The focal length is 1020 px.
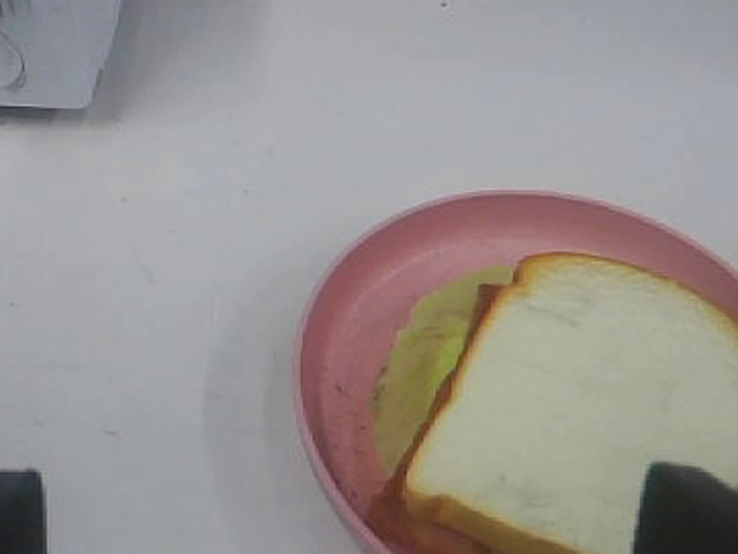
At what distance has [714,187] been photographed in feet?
1.73

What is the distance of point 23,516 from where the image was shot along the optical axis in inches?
4.23

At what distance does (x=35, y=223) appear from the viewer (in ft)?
1.56

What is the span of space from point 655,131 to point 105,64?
30.0cm

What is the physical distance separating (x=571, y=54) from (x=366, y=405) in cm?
28.2

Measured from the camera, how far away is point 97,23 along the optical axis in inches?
19.82

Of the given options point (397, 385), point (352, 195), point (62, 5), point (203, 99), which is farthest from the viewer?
point (203, 99)

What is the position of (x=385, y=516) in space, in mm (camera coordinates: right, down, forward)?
(6, 86, 369)

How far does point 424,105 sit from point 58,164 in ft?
0.64

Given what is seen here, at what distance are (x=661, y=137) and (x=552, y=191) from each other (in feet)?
0.26

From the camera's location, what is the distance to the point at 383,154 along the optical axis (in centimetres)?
52.5

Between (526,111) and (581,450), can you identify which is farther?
(526,111)

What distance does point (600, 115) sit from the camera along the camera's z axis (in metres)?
0.56

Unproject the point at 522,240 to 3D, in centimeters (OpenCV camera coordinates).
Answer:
(7.0, -1.7, 46.9)

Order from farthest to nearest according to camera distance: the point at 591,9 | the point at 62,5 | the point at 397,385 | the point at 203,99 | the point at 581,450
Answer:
the point at 591,9 > the point at 203,99 > the point at 62,5 > the point at 397,385 > the point at 581,450

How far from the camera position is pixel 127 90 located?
1.783ft

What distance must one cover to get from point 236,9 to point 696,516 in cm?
53.9

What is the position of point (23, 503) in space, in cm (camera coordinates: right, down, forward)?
(-3.6, 2.4, 10.7)

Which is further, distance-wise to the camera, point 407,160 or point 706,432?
point 407,160

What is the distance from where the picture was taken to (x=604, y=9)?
2.047ft

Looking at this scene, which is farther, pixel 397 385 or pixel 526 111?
pixel 526 111

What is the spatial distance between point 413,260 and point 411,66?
0.535 feet

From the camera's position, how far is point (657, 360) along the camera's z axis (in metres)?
0.39
